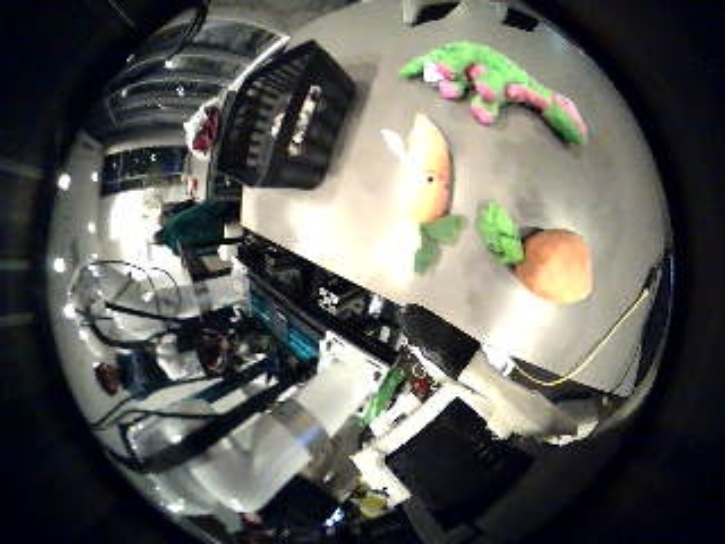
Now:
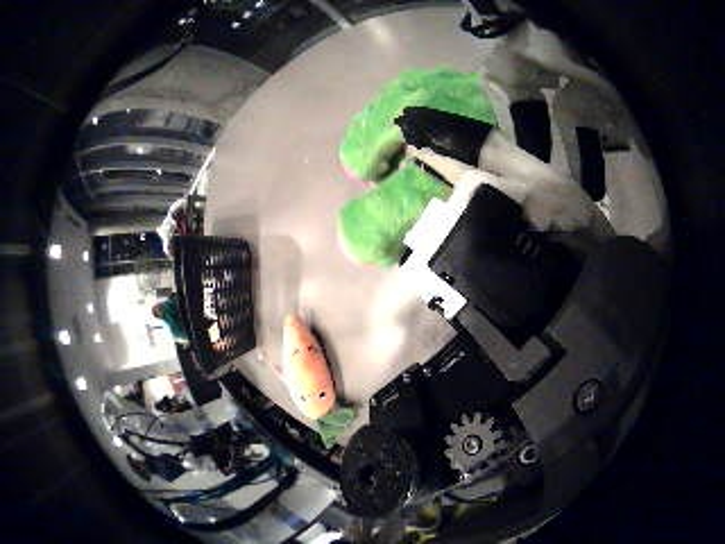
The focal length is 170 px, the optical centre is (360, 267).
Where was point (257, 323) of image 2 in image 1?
[338, 152]
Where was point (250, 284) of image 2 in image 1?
[345, 114]
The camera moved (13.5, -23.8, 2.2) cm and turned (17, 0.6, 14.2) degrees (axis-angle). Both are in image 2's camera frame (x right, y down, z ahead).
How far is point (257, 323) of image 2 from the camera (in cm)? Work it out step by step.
Same point in image 1: (338, 152)
Lens distortion: too large to triangulate
Depth by eye ≈ 32.9 cm
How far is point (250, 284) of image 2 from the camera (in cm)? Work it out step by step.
Same point in image 1: (345, 114)
Lens distortion: too large to triangulate
Depth by eye ≈ 32.3 cm
